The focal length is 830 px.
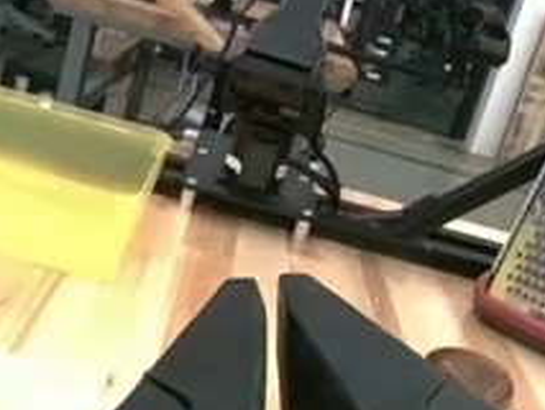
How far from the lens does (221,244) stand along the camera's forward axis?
2.278 feet

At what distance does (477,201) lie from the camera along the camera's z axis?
80.0 centimetres

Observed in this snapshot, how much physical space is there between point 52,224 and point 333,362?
0.573 m

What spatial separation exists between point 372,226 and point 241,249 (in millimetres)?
159

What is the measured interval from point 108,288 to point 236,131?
26.4 centimetres

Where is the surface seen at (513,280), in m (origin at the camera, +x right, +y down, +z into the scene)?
(0.198, 0.062, 0.713)

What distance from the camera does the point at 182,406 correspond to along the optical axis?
0.070 m

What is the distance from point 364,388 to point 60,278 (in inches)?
19.87

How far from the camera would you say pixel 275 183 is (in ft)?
2.600

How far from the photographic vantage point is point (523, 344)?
27.45 inches

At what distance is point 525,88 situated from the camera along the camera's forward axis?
4.455m

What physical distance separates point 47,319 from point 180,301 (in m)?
0.105

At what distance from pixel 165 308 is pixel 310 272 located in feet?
0.580

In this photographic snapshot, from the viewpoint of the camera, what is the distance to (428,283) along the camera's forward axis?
0.759 meters

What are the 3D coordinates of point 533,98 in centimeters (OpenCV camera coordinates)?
(135.6, -56.1, 445.3)

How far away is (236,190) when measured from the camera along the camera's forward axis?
0.773 meters

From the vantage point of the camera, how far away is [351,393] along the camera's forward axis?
7.4 centimetres

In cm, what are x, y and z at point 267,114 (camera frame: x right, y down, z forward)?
(-0.7, -8.5, 77.7)
